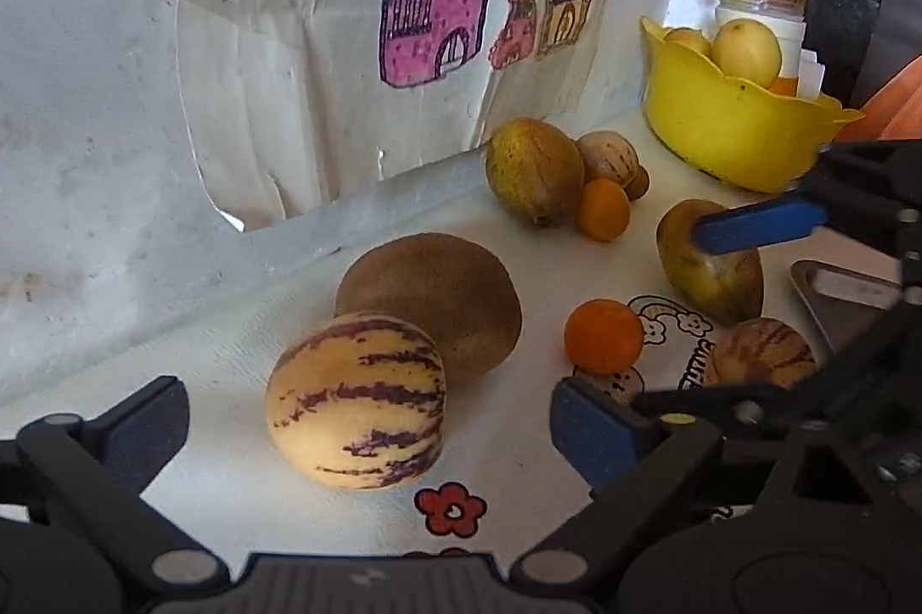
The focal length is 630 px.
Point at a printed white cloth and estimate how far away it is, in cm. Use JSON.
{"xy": [228, 459], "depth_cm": 17.6}
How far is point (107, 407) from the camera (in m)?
0.178
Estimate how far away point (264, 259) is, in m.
0.250
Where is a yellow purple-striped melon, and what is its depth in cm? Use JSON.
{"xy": [356, 412], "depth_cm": 15.0}
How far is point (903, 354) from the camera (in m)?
0.118
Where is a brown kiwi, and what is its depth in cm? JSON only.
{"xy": [432, 302], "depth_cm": 19.8}
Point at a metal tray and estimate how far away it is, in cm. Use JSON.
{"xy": [848, 289], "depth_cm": 33.7}
